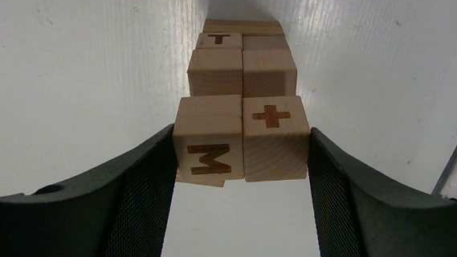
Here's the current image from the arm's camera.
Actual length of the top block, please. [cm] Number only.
4.1
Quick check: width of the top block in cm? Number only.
2.9
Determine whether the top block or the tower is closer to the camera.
top block
